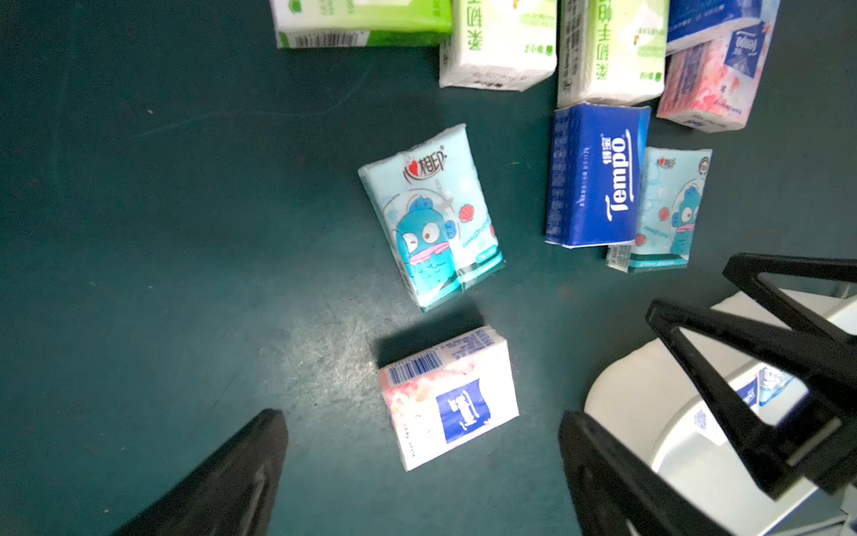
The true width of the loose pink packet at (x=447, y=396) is 71 mm.
